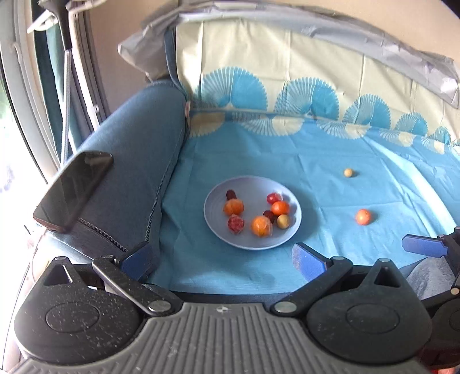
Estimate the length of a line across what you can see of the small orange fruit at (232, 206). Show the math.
Physical size ~ 4.0 cm
Edges: (223, 207), (243, 206)
Size in the image = sqrt((243 - 223)**2 + (207 - 206)**2) = 20 px
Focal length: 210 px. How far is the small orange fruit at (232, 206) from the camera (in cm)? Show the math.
Distance from the camera = focal length * physical size / size in the image = 210 * 4.0 / 20 = 42.0 cm
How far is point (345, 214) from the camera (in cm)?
43.4
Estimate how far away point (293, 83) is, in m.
0.674
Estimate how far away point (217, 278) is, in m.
0.331
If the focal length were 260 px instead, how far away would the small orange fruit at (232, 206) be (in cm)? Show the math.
Distance from the camera = focal length * physical size / size in the image = 260 * 4.0 / 20 = 52.0 cm
